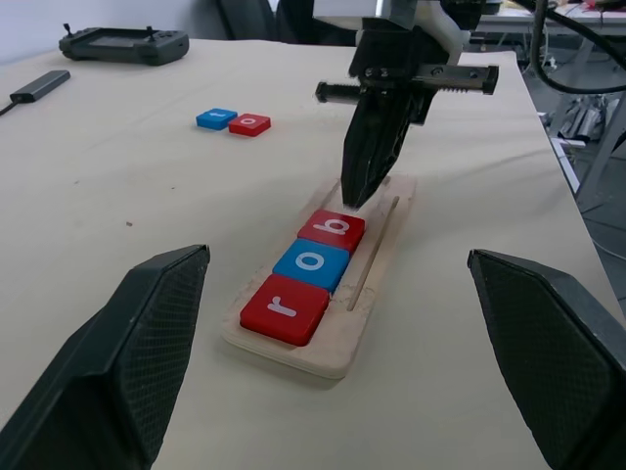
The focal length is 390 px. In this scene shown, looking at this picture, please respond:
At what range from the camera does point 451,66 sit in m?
0.210

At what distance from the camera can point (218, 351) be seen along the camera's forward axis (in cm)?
18.3

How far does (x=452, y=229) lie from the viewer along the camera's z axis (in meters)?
0.256

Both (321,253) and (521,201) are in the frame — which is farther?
(521,201)

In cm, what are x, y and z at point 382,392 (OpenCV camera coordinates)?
(3.0, 6.6, 16.4)

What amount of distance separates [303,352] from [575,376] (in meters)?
0.110

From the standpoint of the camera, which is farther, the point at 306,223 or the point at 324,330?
the point at 306,223

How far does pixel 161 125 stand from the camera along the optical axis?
1.340 ft

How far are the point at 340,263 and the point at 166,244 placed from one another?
0.376ft

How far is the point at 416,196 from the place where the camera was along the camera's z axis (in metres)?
0.291

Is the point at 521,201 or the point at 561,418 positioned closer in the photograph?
the point at 561,418

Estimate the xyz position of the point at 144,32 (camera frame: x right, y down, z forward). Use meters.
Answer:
(-0.269, -0.328, 0.606)

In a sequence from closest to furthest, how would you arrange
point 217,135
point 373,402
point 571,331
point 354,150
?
point 571,331, point 373,402, point 354,150, point 217,135

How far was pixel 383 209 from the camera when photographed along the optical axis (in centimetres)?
24.2

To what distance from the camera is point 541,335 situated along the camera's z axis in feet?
0.236

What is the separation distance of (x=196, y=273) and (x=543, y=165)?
33.2 centimetres

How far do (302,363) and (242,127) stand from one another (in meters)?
0.277

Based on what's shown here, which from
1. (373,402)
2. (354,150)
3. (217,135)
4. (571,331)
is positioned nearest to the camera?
(571,331)

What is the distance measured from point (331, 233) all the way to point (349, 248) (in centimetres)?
1.6

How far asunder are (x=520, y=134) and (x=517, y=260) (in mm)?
353

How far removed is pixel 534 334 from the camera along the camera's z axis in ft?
0.243

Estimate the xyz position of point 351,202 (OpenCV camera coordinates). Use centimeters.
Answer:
(2.2, -2.1, 22.5)

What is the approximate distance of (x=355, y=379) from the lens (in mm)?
170
